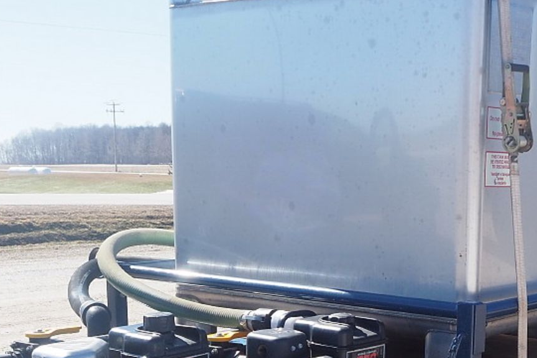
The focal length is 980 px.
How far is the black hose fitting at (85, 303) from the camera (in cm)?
411.9
